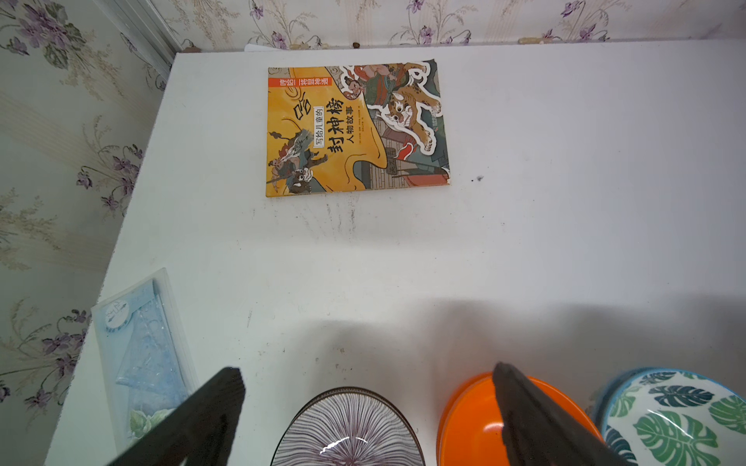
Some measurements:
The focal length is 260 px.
How far should the hand move laterally to line up with the floral bowl at column 666, row 416? (Unit: m) Return JSON. Count right as positive.
=> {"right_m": 0.244}
How deep is the floral bowl at column 666, row 416 relative to the fingertips, in the gripper's pointing direction? (Unit: m) Return JSON.
=> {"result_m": 0.064}
Looking at this wrist-camera photo, should the end effector go up or down to be pointed right at the floral bowl at column 666, row 416? Return JSON.
=> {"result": "down"}
